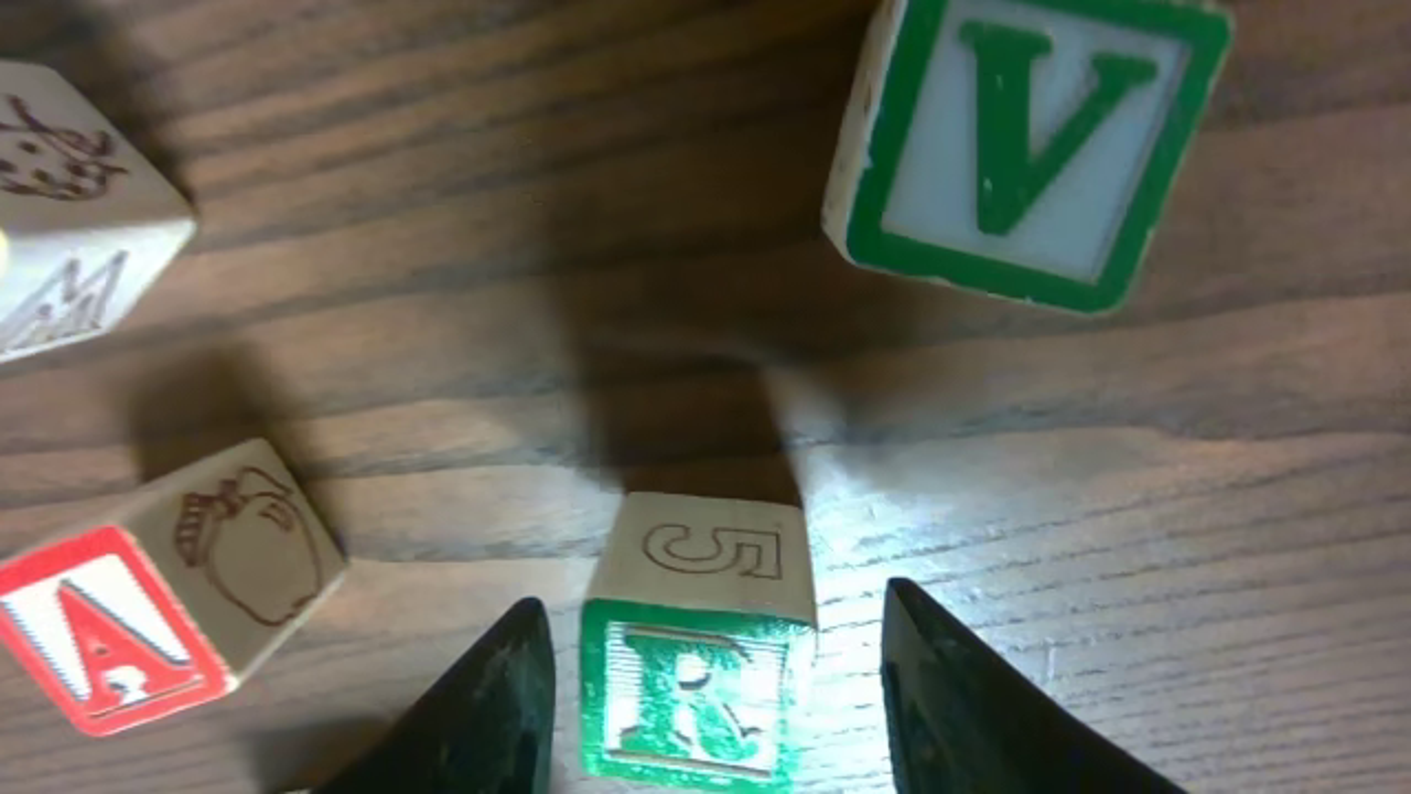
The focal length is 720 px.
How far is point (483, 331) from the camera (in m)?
0.112
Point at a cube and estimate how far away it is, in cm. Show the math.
Location: (697, 607)
Edges: (583, 633), (812, 652)
Apparent size = √((812 − 583)² + (652 − 633)²) = 230 px
True size ≈ 2.9 cm
Depth = focal length × true size ÷ apparent size = 720 × 2.9 ÷ 230 = 9.1 cm
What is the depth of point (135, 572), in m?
0.095
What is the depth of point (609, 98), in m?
0.099
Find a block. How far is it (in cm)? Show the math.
Location: (164, 596)
Edges: (120, 502), (223, 693)
Apparent size = √((223 − 120)² + (693 − 502)²) = 217 px
True size ≈ 3.0 cm
Depth = focal length × true size ÷ apparent size = 720 × 3.0 ÷ 217 = 10.0 cm
